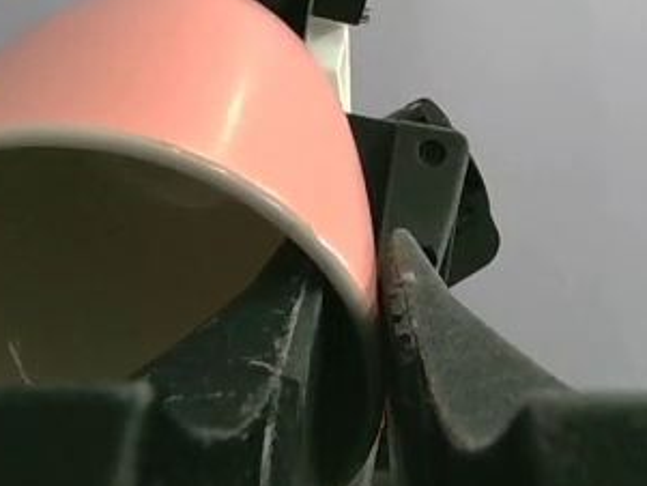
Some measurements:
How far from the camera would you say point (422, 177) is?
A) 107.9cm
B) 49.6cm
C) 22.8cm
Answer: C) 22.8cm
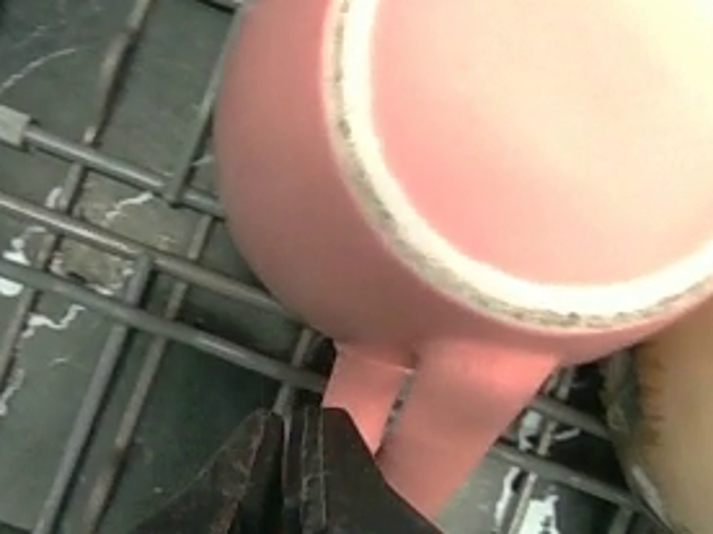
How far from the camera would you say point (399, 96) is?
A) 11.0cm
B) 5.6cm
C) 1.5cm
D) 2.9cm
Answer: A) 11.0cm
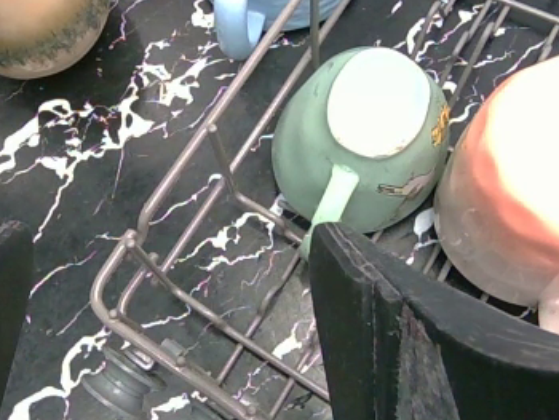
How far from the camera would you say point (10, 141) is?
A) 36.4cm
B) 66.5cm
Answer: A) 36.4cm
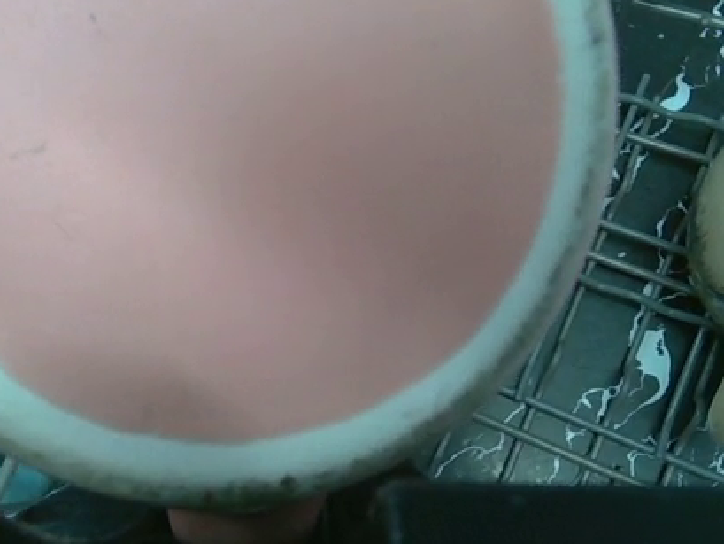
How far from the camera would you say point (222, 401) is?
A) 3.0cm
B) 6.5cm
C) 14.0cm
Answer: B) 6.5cm
